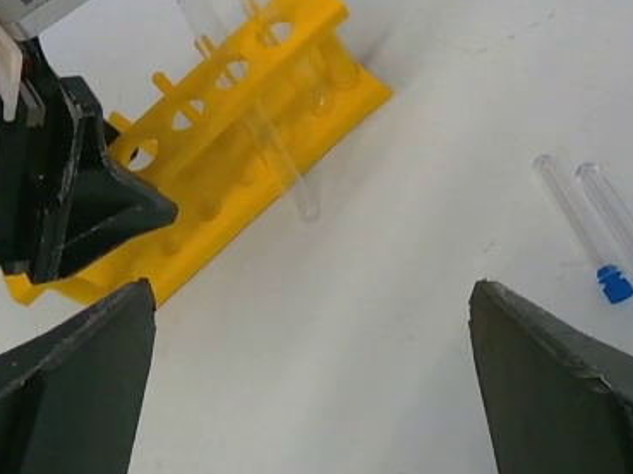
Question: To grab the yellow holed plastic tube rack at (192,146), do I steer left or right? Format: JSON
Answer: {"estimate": "left"}

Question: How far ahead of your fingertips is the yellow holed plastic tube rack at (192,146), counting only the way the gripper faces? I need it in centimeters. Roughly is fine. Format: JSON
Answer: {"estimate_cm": 17}

